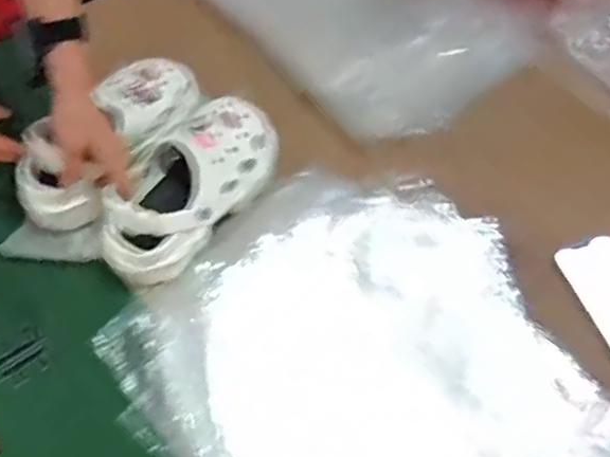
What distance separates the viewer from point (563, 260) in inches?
31.02

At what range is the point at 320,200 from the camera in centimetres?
79.2

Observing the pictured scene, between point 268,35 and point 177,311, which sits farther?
point 268,35

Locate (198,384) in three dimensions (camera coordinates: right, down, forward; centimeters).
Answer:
(-10.3, 15.1, 64.6)

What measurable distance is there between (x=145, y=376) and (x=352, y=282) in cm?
23.1

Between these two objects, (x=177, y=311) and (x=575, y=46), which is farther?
(x=575, y=46)

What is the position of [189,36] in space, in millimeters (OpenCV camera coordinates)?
(-179, -296, 1025)

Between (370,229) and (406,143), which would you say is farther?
(406,143)

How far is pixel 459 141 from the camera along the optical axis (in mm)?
864

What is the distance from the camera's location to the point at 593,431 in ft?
2.253

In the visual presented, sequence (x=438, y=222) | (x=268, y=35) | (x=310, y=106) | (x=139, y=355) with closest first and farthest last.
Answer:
(x=139, y=355)
(x=438, y=222)
(x=310, y=106)
(x=268, y=35)

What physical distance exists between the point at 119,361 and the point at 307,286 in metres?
0.210

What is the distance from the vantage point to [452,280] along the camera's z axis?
73.2 cm

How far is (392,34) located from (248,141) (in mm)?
263

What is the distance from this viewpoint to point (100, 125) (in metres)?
0.698

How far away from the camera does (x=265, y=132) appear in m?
0.800

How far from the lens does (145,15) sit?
3.401 ft

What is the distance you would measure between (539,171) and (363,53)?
272mm

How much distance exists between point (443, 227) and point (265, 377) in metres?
0.255

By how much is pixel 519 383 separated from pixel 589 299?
0.150m

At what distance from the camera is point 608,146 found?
855mm

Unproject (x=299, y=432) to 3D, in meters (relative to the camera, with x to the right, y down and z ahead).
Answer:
(-0.006, 0.194, 0.641)

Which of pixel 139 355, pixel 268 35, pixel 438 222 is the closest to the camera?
pixel 139 355
